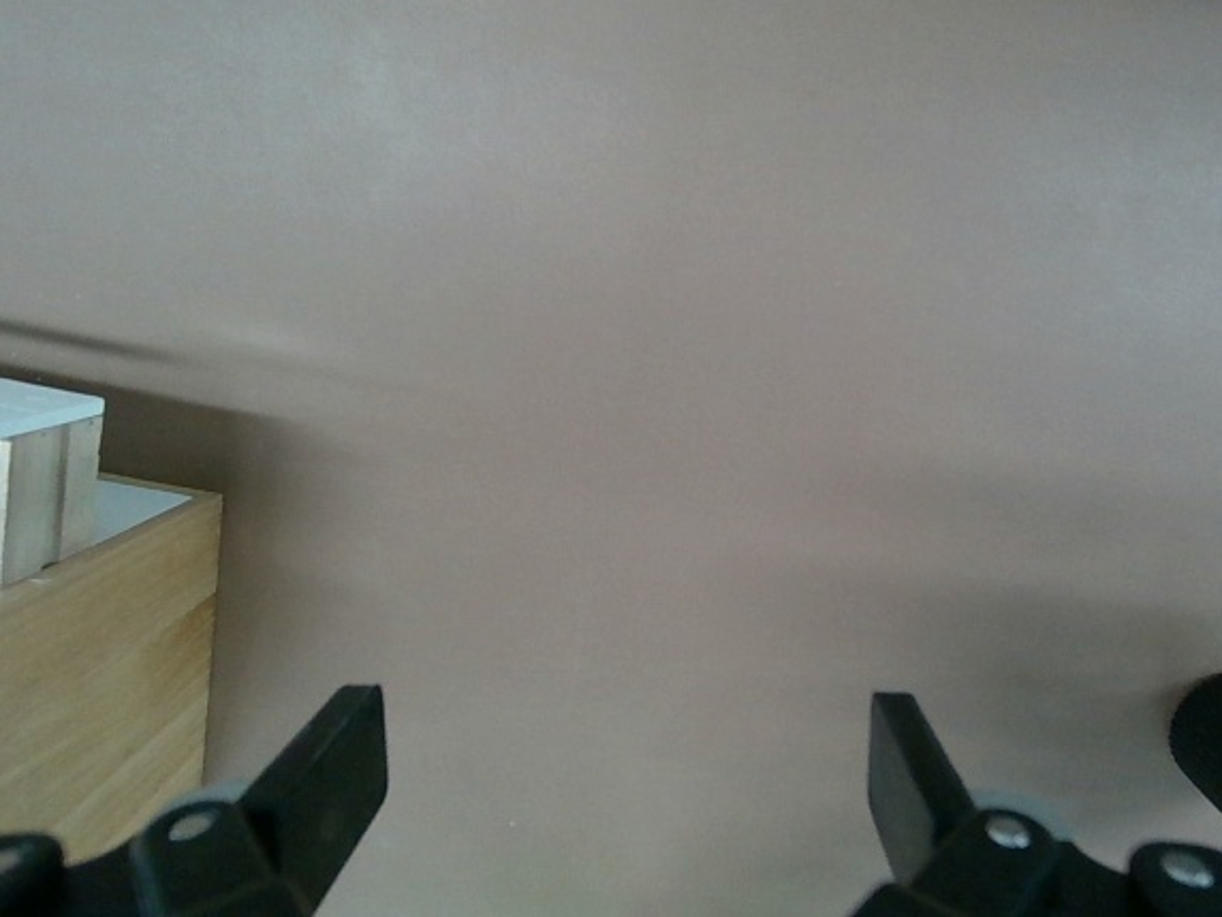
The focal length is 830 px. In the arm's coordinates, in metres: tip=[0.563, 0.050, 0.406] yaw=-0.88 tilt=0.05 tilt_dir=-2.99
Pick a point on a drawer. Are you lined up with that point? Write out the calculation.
Drawer: pixel (50, 469)
Going straight down, the gripper lands at: (681, 401)
Offset right in the image ≈ -0.326 m
Offset up in the image ≈ -0.010 m
Image right, in the arm's axes = (cos(yaw), sin(yaw)) = (cos(-0.88), sin(-0.88)) = (0.637, -0.771)
Image up, in the arm's axes = (-sin(yaw), cos(yaw)) = (0.771, 0.637)
Move = offset right · image right + offset up · image up = -0.326 · (0.637, -0.771) + (-0.010) · (0.771, 0.637) = (-0.215, 0.245) m
Goal = tip + move = (0.563, 0.050) + (-0.215, 0.245) = (0.348, 0.295) m
Length of the move = √((-0.215)² + 0.245²) = 0.326 m
Lined up (within 0.02 m)? 0.326 ≥ 0.02, so no
